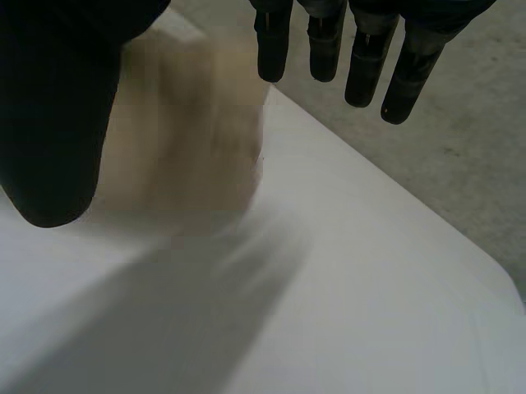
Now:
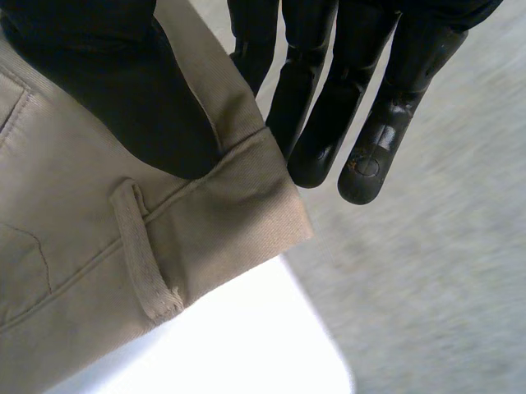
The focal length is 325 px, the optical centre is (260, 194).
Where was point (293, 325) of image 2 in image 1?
[423, 225]
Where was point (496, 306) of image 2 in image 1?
out of view
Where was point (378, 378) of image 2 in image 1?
out of view
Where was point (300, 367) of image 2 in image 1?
[452, 261]
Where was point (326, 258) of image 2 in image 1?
[431, 148]
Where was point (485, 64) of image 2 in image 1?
out of view
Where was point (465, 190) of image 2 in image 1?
out of view
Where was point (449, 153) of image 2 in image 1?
out of view
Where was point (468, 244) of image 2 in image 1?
out of view
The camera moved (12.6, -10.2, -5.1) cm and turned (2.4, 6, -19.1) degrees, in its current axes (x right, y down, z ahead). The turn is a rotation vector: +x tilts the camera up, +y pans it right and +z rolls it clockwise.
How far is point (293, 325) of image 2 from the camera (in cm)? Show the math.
In image 1: (423, 225)
Lens distortion: small
Without the rotation = (423, 225) rotated by (-2.4, -6, 19.1) degrees = (364, 281)
Parallax in x = 364 - 293 = 71 px
Pixels from centre = 364 - 260 = 104 px
Depth = (focal length × move right - pixels from centre × move ahead) / parallax = (325 × 12.6 - 104 × (-5.1)) / 71 = (4095 - (-530.4)) / 71 = 4625.4 / 71 = 65.1 cm
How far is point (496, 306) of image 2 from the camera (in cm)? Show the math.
In image 1: out of view, so can't triangulate
Depth ≈ 58.2 cm
